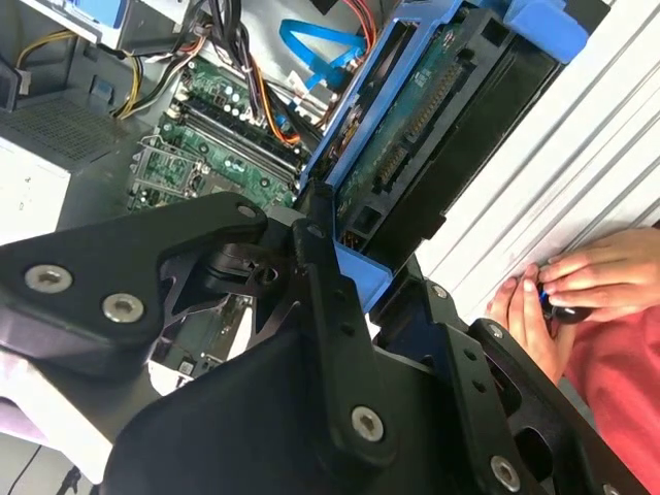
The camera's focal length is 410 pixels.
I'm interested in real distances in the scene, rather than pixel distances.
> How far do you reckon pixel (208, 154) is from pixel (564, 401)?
42.3 cm
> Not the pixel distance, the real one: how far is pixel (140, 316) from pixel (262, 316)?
4.6 cm
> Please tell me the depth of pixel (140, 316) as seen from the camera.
6.9 cm
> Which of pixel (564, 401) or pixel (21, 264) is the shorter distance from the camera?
Pixel (21, 264)
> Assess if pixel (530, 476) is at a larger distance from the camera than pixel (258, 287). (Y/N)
N
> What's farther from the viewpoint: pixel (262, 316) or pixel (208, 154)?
Pixel (208, 154)
